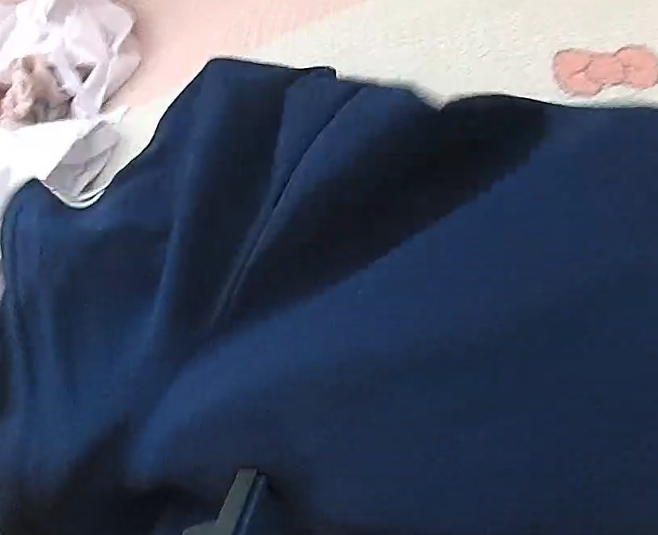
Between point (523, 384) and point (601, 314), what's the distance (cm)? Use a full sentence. The distance separating point (523, 384) and point (601, 314) is roughly 2.3 centimeters.
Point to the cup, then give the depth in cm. I don't see any cup in this image.
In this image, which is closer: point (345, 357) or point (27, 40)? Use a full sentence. In this photo, of point (345, 357) and point (27, 40), the one closer to the camera is point (345, 357).
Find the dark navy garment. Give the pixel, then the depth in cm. (390, 315), 11.1 centimeters
